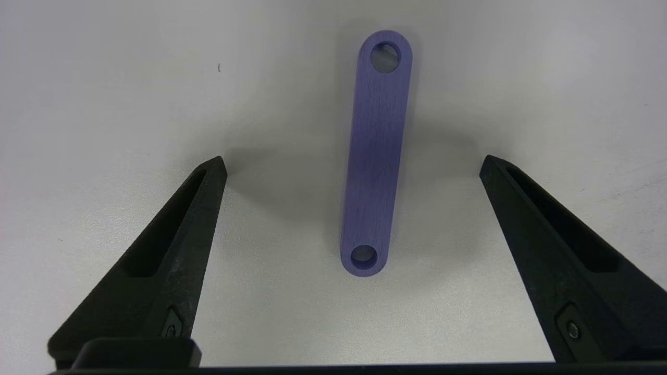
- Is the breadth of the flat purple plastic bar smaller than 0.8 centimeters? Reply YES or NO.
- NO
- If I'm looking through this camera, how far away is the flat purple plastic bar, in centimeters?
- about 11.8 centimeters
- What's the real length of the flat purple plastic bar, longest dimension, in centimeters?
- about 8.7 centimeters
